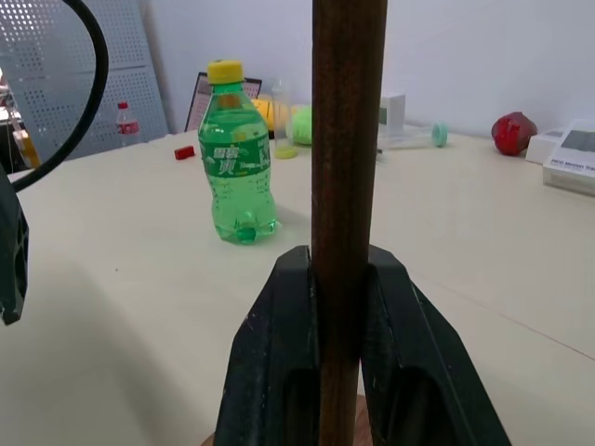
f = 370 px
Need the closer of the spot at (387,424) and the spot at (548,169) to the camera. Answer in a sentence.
The spot at (387,424) is closest.
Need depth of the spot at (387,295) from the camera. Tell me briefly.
7.1 centimetres or so.
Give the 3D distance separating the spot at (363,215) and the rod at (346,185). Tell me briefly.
Roughly 0.7 centimetres in a straight line.
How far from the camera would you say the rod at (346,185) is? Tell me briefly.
About 7.1 centimetres from the camera.
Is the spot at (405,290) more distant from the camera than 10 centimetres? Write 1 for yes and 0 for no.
0
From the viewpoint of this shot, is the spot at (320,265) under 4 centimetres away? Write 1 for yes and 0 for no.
0
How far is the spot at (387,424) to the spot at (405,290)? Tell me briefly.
Approximately 2.4 centimetres.
